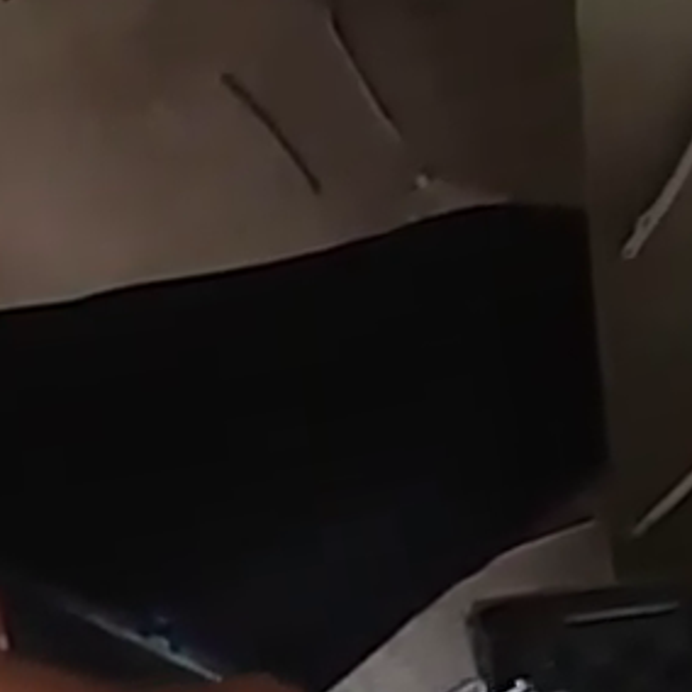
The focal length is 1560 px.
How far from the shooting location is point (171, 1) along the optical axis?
1049 mm

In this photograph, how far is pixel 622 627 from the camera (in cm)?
35.9

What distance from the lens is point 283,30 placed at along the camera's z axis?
1.048 meters

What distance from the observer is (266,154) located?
1053 mm

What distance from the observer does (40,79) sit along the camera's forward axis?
3.431ft

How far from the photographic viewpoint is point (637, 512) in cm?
45.2

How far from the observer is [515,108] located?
1.036 m

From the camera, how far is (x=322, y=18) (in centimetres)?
105.2
